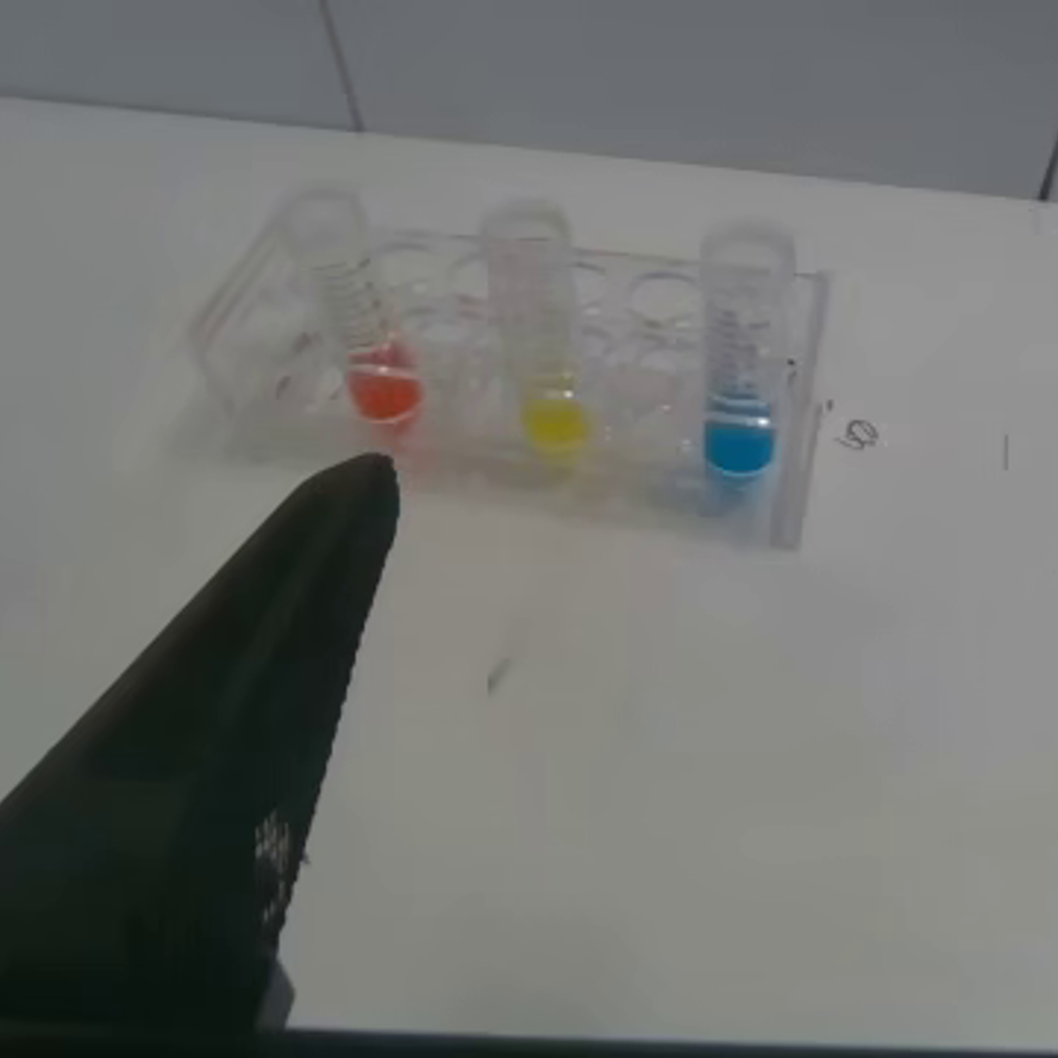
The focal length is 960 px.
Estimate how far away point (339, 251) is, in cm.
33.2
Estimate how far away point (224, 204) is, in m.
0.542
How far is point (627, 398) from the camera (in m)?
0.381
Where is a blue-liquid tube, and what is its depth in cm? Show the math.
Pixel: (730, 333)
Edges: (706, 351), (789, 351)
Size in pixels = 789 - 706 = 83 px
True size ≈ 2.8 cm
Distance from the camera = focal length · true size / size in pixels = 960 · 2.8 / 83 = 32.4 cm
